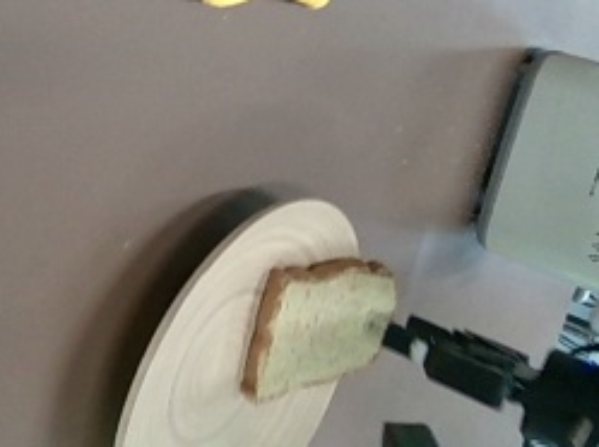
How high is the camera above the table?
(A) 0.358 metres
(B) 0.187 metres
A
